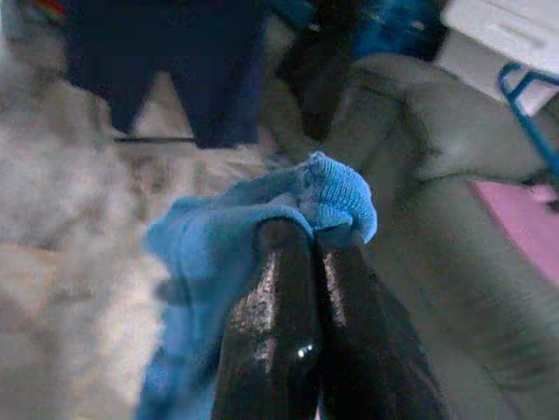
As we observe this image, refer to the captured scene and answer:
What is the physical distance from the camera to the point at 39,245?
2.922 feet

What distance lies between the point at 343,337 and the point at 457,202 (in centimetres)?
85.4

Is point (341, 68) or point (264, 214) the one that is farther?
point (341, 68)

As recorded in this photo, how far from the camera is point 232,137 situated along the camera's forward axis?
840 millimetres

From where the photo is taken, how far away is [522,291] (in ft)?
2.272

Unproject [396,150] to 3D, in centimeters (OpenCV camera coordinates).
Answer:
(30.4, -16.0, 93.9)

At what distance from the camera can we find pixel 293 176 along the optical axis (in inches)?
4.40

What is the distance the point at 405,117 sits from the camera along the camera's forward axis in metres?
0.898

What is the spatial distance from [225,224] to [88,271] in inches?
35.92

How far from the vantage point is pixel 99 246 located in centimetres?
93.3

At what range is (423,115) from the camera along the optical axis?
0.851 metres

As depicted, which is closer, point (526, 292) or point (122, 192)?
point (526, 292)

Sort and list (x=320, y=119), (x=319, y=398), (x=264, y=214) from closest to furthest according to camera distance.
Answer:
(x=319, y=398), (x=264, y=214), (x=320, y=119)

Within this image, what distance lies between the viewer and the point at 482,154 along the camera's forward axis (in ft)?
2.882

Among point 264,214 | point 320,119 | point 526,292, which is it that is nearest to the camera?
point 264,214

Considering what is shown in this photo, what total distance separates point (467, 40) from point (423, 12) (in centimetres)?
15.8

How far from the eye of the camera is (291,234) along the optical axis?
0.081 meters

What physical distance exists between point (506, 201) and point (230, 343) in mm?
966

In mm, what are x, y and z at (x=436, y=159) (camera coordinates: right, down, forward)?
(367, -122, 836)

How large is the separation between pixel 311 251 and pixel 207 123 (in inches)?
32.37

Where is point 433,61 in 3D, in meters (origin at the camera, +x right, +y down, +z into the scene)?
(0.466, -0.458, 1.076)

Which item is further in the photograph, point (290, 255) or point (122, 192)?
point (122, 192)
